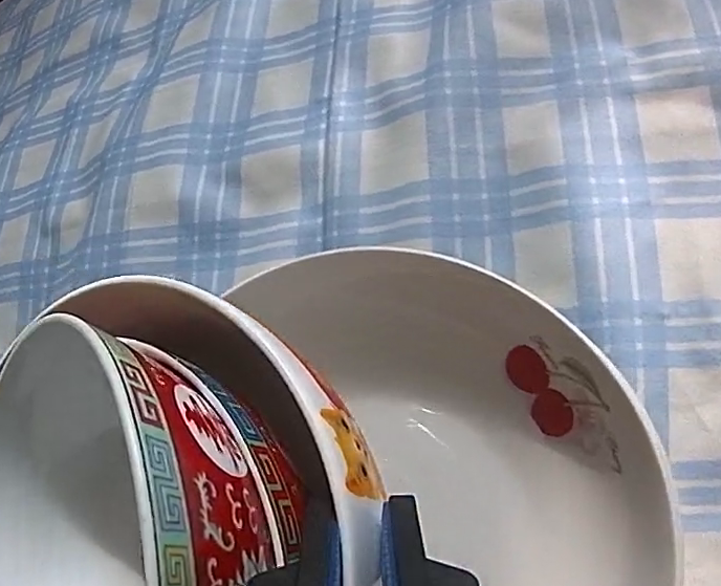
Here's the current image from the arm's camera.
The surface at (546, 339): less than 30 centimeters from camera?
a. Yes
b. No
a
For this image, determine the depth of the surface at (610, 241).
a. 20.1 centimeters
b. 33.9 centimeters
a
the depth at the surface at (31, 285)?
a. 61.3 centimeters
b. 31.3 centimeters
b
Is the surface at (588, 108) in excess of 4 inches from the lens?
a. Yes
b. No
a
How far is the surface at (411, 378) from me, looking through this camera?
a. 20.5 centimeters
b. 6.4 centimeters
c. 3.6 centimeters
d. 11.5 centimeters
a
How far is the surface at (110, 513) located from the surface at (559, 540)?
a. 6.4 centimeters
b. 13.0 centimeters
b
